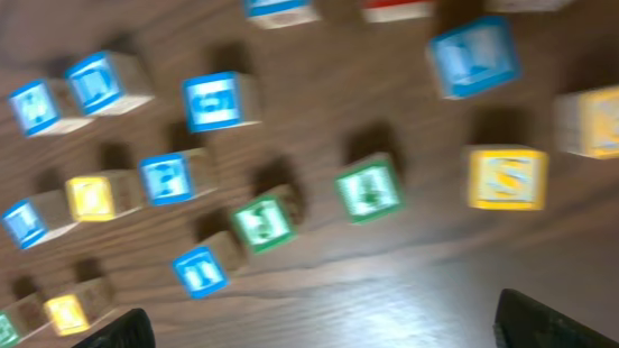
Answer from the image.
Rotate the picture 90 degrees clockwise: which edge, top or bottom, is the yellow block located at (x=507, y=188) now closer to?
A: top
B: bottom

B: bottom

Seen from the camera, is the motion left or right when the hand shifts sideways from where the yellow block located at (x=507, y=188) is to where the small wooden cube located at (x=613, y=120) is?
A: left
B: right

B: right

